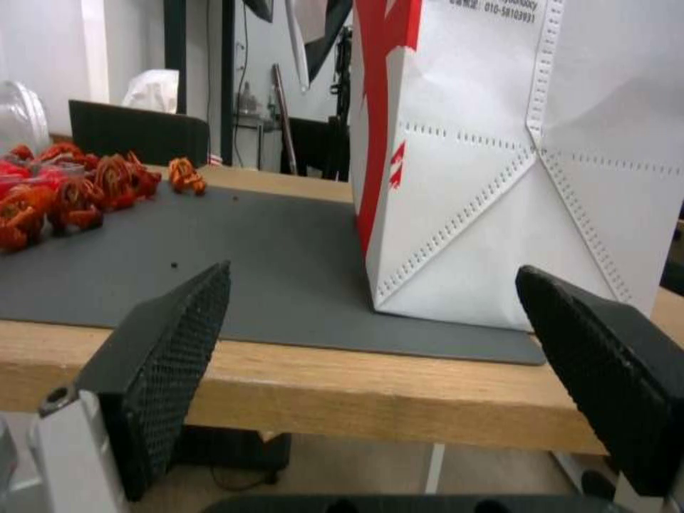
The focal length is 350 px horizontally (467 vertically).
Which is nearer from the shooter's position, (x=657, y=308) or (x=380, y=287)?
(x=380, y=287)

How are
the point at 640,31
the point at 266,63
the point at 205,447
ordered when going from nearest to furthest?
the point at 640,31, the point at 205,447, the point at 266,63

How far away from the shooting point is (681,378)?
2.81 inches

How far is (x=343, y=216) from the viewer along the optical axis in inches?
19.31

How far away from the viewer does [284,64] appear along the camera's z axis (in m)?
2.839

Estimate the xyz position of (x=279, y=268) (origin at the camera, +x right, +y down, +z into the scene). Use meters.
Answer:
(-0.054, 0.009, 0.299)

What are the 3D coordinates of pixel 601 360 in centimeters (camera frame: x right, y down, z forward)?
(6.4, 2.0, 8.4)

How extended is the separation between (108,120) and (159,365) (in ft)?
2.491

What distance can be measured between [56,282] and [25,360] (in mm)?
81

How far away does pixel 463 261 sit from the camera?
0.238 metres

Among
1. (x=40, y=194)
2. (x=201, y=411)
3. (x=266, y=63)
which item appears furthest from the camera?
(x=266, y=63)

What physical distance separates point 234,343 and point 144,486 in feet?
0.421

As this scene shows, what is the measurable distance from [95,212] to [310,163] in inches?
105.07

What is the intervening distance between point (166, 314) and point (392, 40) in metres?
0.205

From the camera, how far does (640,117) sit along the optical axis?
21.7cm

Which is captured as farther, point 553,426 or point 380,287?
point 380,287

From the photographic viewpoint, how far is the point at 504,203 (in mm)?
232

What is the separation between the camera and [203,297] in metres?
0.102

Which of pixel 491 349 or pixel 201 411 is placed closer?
pixel 201 411

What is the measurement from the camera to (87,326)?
0.200m

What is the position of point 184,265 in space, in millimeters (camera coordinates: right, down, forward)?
(-131, 6, 286)

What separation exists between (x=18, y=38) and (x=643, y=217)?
103.2 centimetres

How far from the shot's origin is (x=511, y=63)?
0.215 metres
